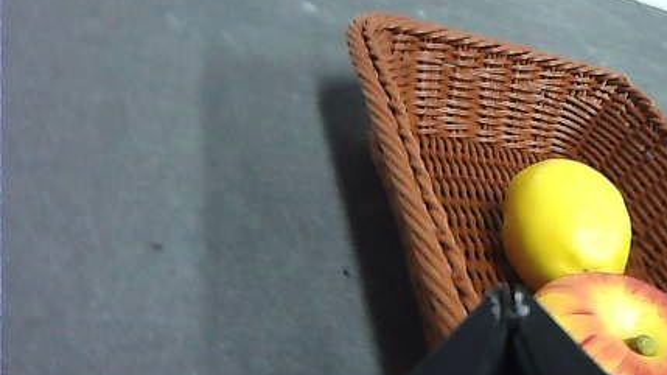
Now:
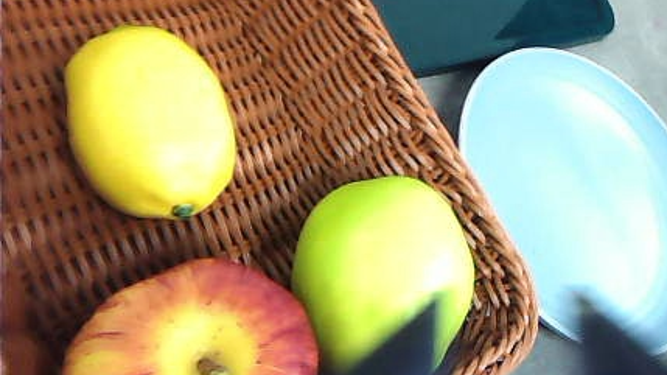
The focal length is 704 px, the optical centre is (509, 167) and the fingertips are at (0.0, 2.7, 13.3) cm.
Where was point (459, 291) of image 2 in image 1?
out of view
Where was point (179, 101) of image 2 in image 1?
[596, 198]
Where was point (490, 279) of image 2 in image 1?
out of view
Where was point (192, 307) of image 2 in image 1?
[620, 290]
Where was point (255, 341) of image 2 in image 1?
out of view
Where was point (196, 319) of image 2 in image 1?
[625, 300]
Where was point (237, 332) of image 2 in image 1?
[658, 319]
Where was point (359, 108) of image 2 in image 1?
out of view
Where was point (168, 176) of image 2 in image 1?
[582, 245]
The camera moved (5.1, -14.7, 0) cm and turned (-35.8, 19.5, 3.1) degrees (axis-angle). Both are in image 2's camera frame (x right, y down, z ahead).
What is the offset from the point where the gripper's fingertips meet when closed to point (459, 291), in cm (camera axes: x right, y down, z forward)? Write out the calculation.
In image 1: out of view, so can't triangulate
Depth by eye ≈ 27.0 cm
Right of the camera = (x - centre x) · depth / focal length = (459 - 509) · 27.0 / 704 = -1.9 cm
Down from the camera = (y - centre y) · depth / focal length = (291 - 167) · 27.0 / 704 = 4.8 cm
From the fingertips = (right, down, depth) - fingertips = (-1.9, 4.8, 27.0) - (0.0, 2.7, 13.3) = (-1.9, 2.1, 13.7) cm
Between the fingers? no
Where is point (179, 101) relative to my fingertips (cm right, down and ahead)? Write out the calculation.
In image 1: (596, 198)
Lens distortion: small
With the camera's turn undone = (596, 198) rotated by (35.8, -19.5, -3.1) degrees = (325, -303)
Parallax in y = -303 - 101 = -404 px
Pixels from centre = -303 - 167 = -470 px
Depth = (focal length · move down - pixels from centre · move ahead) / parallax = (704 · (-14.7) - (-470) · 0) / (-404) = (-10348.8 - 0) / (-404) = -10348.8 / (-404) = 25.6 cm
Right of the camera = (x - centre x) · depth / focal length = (179 - 509) · 25.6 / 704 = -12.0 cm
Down from the camera = (y - centre y) · depth / focal length = (101 - 167) · 25.6 / 704 = -2.4 cm
From the fingertips = (right, down, depth) - fingertips = (-12.0, -2.4, 25.6) - (0.0, 2.7, 13.3) = (-12.0, -5.1, 12.3) cm
Between the fingers? no
